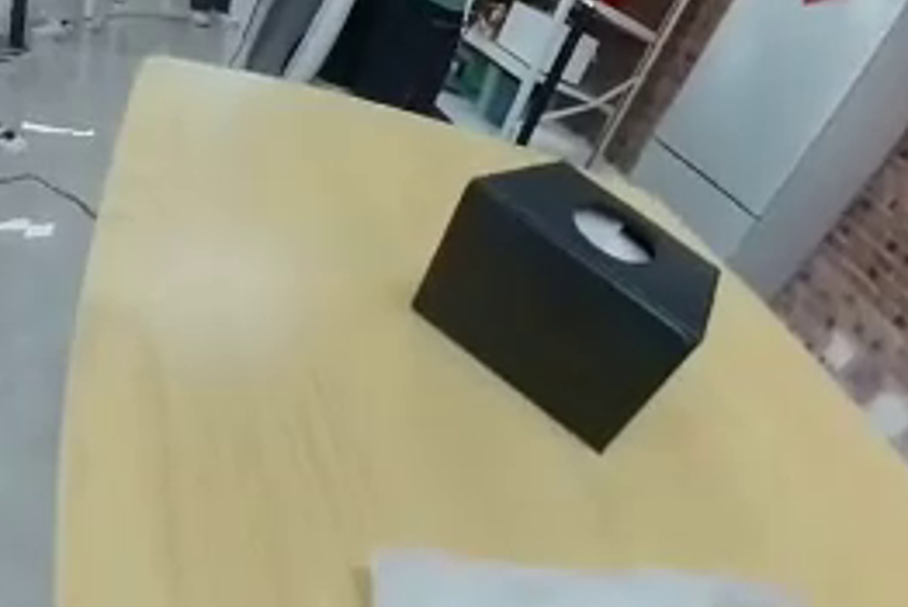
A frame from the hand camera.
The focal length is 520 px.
From the camera, how far is the tissue box near (580, 327)?
A: 9.8 centimetres B: 104.0 centimetres C: 21.6 centimetres D: 47.4 centimetres
Answer: C
Determine the physical width of the tissue box near (580, 327).
A: 23.3 centimetres B: 11.2 centimetres
Answer: B
